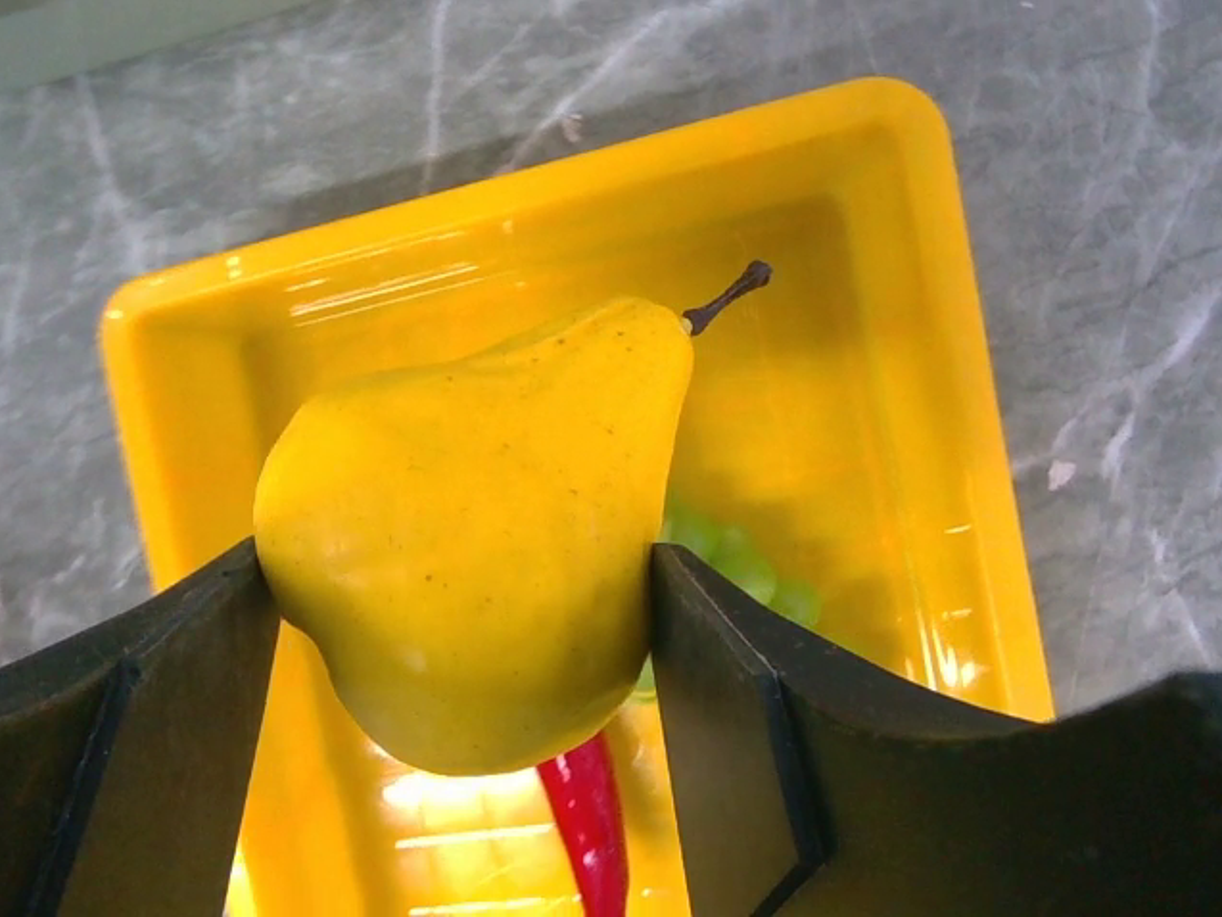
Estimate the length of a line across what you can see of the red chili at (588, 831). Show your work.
Physical span ≈ 2.1 cm
Opposite edges: (562, 840), (622, 820)
Span in the image = √((622 - 562)² + (840 - 820)²) = 63 px
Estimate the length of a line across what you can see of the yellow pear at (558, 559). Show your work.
Physical span ≈ 6.3 cm
Opposite edges: (492, 347), (608, 717)
Span in the image = √((608 - 492)² + (717 - 347)²) = 388 px
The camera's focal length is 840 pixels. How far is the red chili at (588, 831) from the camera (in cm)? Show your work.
Distance from the camera = focal length · physical span / span in the image = 840 · 2.1 / 63 = 28.0 cm
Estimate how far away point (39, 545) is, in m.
0.340
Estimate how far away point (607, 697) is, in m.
0.131
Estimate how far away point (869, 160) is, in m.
0.228
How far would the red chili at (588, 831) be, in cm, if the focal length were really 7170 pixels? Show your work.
Distance from the camera = focal length · physical span / span in the image = 7170 · 2.1 / 63 = 239.0 cm
